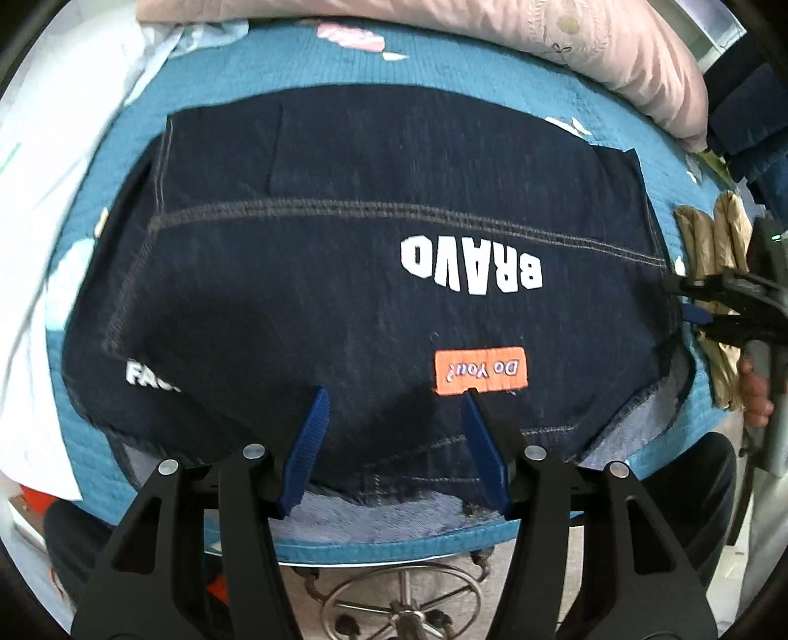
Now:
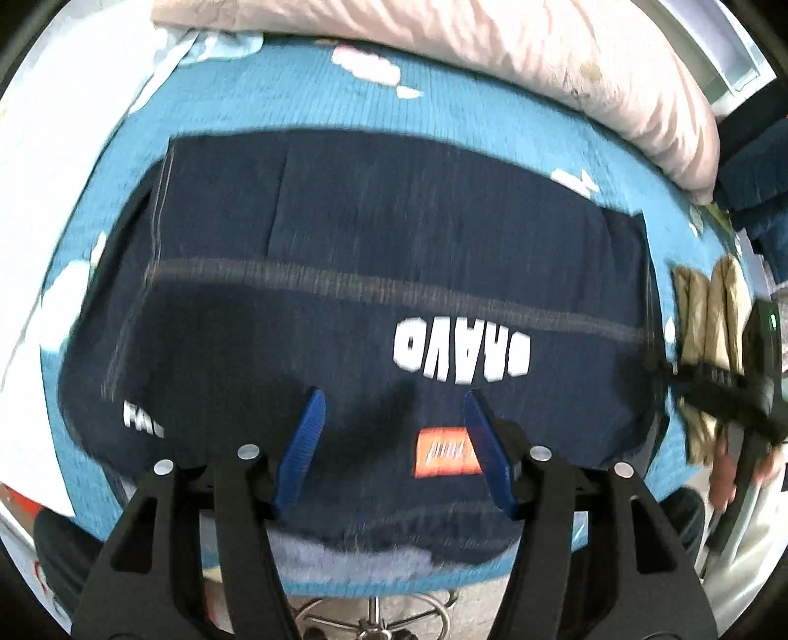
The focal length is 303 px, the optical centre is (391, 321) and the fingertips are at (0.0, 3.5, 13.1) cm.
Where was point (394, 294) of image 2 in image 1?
[396, 215]
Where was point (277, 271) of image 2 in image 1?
[278, 206]
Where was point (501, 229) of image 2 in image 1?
[496, 160]
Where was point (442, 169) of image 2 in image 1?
[433, 109]
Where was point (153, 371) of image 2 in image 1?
[159, 322]
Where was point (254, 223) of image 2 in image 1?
[254, 168]
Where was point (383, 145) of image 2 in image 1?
[374, 92]
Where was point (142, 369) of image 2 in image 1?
[146, 321]
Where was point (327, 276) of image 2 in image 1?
[328, 205]
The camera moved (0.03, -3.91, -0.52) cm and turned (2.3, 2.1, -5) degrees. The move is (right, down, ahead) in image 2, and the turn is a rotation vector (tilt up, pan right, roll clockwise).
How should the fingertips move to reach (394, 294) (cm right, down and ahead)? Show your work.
In image 1: (396, 215)
Lens distortion: too large to triangulate
Depth ~ 17.8 cm
Right of the camera = (x - centre x) * depth / focal length = (394 - 391) * 17.8 / 303 = 0.2 cm
Down from the camera = (y - centre y) * depth / focal length = (294 - 321) * 17.8 / 303 = -1.6 cm
Offset = (right, down, depth) - fingertips = (0.2, -1.6, 17.8) - (0.0, 3.5, 13.1) = (0.2, -5.1, 4.7) cm
Between the fingers? no
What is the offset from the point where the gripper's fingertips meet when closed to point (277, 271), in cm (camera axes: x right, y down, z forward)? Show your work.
In image 1: (278, 206)
Lens distortion: too large to triangulate
Depth ~ 16.8 cm
Right of the camera ~ -6.8 cm
Down from the camera ~ -2.9 cm
Offset = (right, down, depth) - fingertips = (-6.8, -2.9, 16.8) - (0.0, 3.5, 13.1) = (-6.8, -6.4, 3.7) cm
Between the fingers? no
